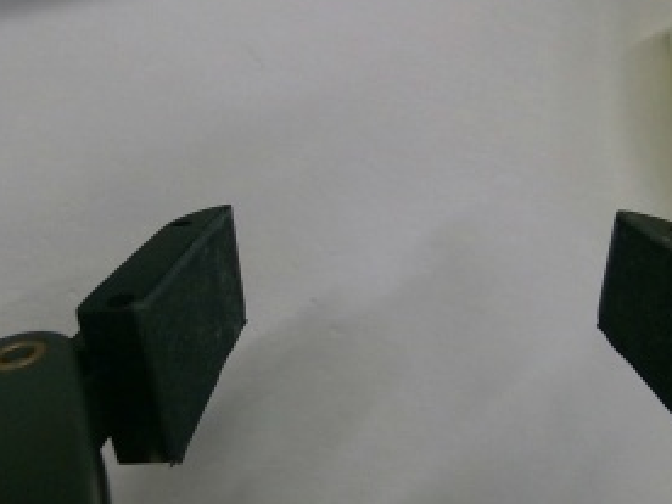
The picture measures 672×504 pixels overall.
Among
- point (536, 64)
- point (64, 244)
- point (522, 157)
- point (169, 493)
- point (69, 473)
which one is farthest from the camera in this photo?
point (536, 64)

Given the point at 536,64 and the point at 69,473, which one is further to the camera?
the point at 536,64

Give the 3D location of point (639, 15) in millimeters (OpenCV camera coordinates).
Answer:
(140, -110, 232)

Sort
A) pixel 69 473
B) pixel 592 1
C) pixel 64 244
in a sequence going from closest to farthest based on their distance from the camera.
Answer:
pixel 69 473 < pixel 64 244 < pixel 592 1

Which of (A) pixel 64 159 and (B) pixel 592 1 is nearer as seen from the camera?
(A) pixel 64 159

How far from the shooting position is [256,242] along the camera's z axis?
0.471 ft

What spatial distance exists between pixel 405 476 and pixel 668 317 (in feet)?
0.219

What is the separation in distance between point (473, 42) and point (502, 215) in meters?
0.081

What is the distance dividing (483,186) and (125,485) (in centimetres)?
12.6

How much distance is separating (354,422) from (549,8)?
19.8cm

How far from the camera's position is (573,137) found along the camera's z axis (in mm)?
185

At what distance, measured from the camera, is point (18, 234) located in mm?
134

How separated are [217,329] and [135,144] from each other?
83 millimetres

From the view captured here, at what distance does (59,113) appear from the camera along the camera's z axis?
15.4cm

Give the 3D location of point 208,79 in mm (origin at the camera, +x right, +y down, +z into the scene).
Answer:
(-39, -54, 169)

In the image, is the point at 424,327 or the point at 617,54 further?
the point at 617,54

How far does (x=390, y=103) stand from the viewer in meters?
0.178

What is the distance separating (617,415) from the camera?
13.4 cm

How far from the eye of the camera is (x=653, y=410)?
0.136 metres

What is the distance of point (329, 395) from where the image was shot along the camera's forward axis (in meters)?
0.126

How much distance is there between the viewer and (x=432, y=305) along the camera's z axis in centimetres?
14.2

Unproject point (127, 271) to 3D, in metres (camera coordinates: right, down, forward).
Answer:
(-0.030, 0.003, 0.081)

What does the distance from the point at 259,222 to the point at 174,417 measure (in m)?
0.078
